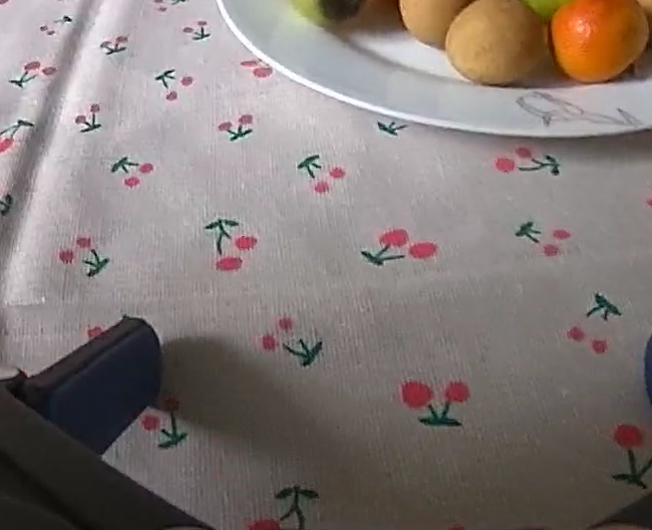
Q: The spot at pixel (x=577, y=86) and the spot at pixel (x=565, y=271): distance?
A. 0.041 metres
B. 0.024 metres
C. 0.069 metres
D. 0.014 metres
A: C.
Q: Between the spot at pixel (x=6, y=416) and the spot at pixel (x=577, y=86), which is nearer the lens?
A. the spot at pixel (x=577, y=86)
B. the spot at pixel (x=6, y=416)
A: B.
Q: Which of these is closer to the viewer: the spot at pixel (x=565, y=271) or the spot at pixel (x=111, y=27)?
A. the spot at pixel (x=111, y=27)
B. the spot at pixel (x=565, y=271)
A: B.
Q: The spot at pixel (x=205, y=12) is how far from the camera?
A. 0.263 metres
B. 0.479 metres
A: A.
